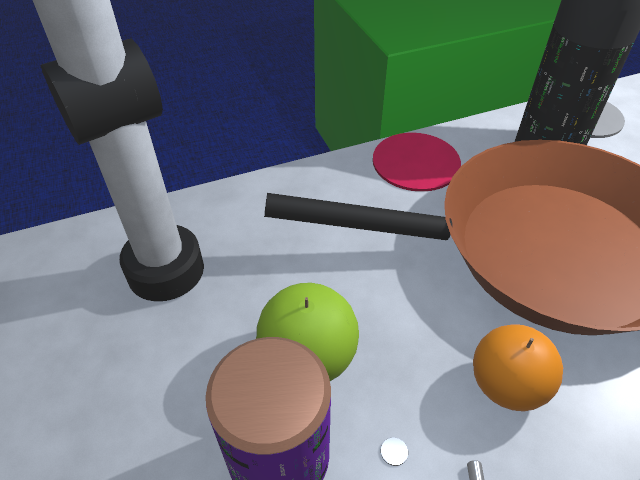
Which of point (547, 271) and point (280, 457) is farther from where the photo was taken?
point (547, 271)

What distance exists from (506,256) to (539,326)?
0.078m

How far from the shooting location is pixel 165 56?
2.538 meters

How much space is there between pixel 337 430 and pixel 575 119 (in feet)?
1.302

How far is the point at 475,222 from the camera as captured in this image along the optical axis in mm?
550

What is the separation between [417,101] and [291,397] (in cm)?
135.3

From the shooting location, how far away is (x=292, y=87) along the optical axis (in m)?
2.357

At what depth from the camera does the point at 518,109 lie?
27.16 inches

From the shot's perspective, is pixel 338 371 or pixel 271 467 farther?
pixel 338 371

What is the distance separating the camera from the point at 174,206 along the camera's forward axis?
57.2 cm

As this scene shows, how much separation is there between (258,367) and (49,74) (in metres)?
0.221

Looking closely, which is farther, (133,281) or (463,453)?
(133,281)

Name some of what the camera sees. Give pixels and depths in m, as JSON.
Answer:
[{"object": "can", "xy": [271, 411], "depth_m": 0.304}, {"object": "coaster", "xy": [416, 161], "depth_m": 0.615}]

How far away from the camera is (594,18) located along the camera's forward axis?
0.481 m

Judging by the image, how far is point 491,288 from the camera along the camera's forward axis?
45.9 centimetres

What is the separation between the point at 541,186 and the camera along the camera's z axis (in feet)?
1.922

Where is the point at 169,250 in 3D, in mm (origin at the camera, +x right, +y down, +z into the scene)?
(-131, 9, 466)

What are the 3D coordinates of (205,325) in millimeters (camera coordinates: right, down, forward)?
(-101, 75, 472)
